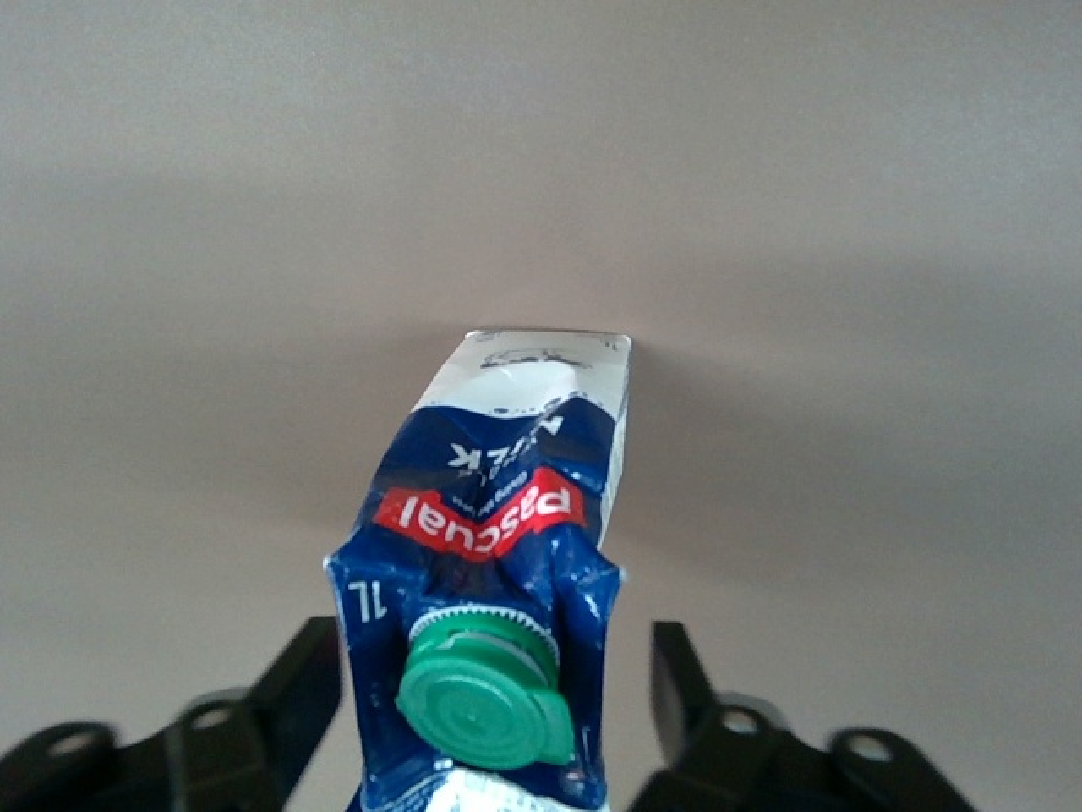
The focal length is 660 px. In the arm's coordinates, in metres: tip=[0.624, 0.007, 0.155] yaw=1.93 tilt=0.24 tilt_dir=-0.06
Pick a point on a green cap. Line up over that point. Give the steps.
Green cap: at (479, 697)
Where the gripper would land: (502, 646)
Offset right in the picture ≈ 0.003 m
Offset up in the picture ≈ 0.021 m (measured parallel to the ground, though from here the point appears below the landing spot)
Picture right, in the arm's axes = (cos(yaw), sin(yaw)) = (cos(1.93), sin(1.93)) = (-0.352, 0.936)
Picture up, in the arm's axes = (-sin(yaw), cos(yaw)) = (-0.936, -0.352)
Move = offset right × picture right + offset up × picture up = 0.003 × (-0.352, 0.936) + 0.021 × (-0.936, -0.352) = (-0.021, -0.005) m
Goal = tip + move = (0.624, 0.007) + (-0.021, -0.005) = (0.603, 0.002) m
Length of the move = √((-0.021)² + (-0.005)²) = 0.022 m
Already lined up (within 0.02 m)? 0.022 ≥ 0.02, so no
